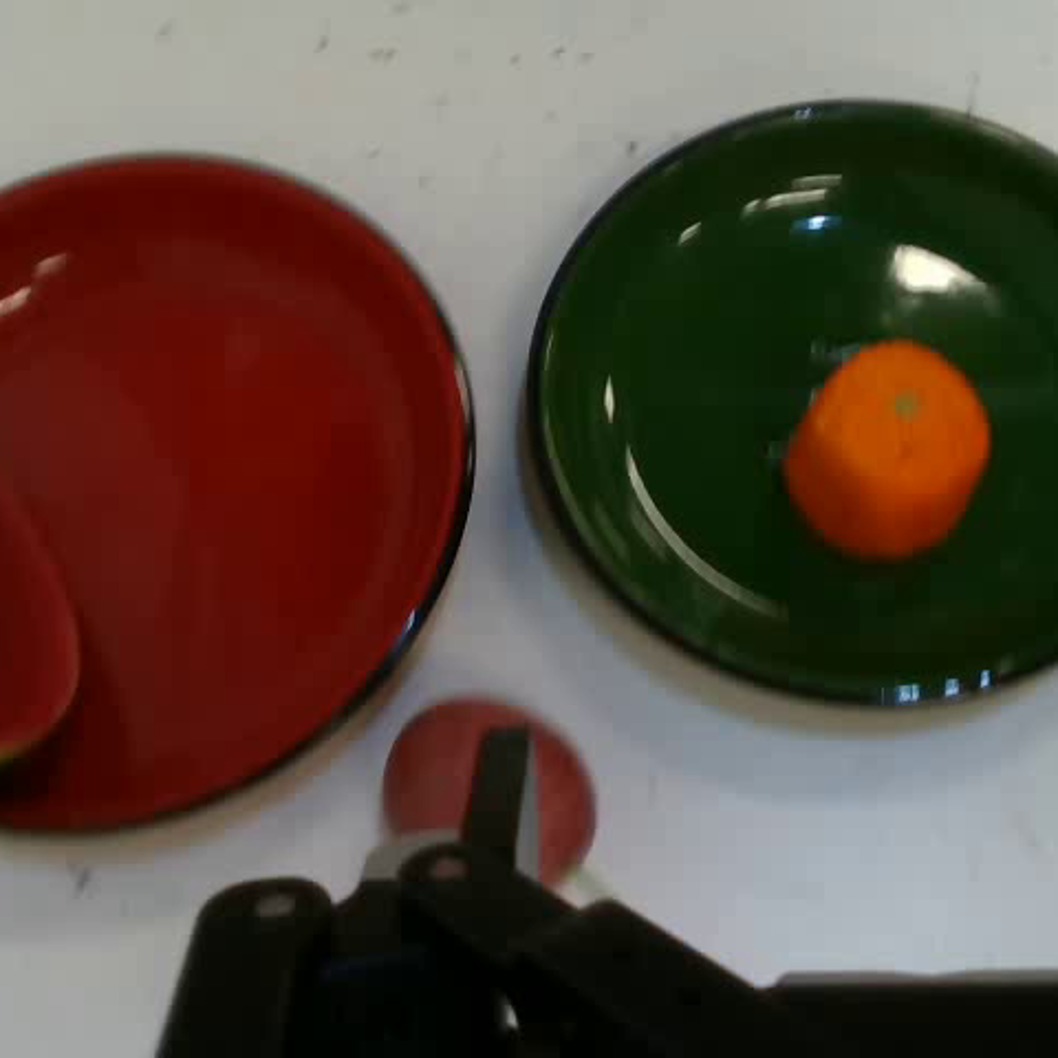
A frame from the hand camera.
**How far does the red plate at 208,373 lie from the point of view of this shot, in m? A rough figure will do. Return JSON.**
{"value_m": 0.49}

**How wide is the orange, so I know how far to open the claw, in m? A rough figure will do. Return JSON.**
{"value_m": 0.06}

**So how far is the dark green plate at 805,232 from the red plate at 208,373, in m? A rough figure will do. Return JSON.**
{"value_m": 0.23}

